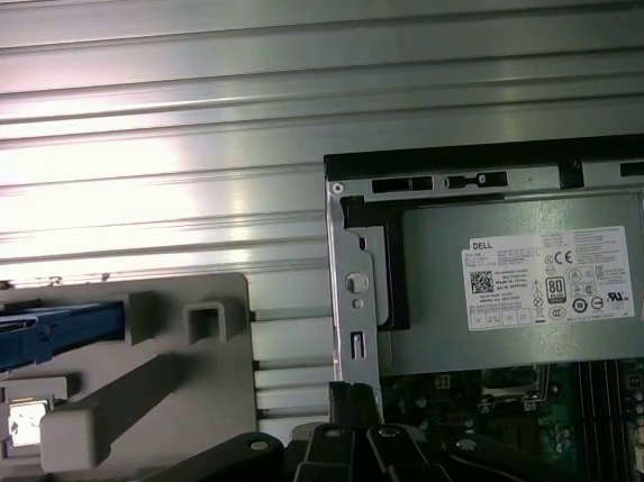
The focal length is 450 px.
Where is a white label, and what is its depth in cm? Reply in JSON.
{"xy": [524, 280], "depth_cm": 20.5}
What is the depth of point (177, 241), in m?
0.368
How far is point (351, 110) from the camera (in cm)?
37.1
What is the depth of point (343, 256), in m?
0.192
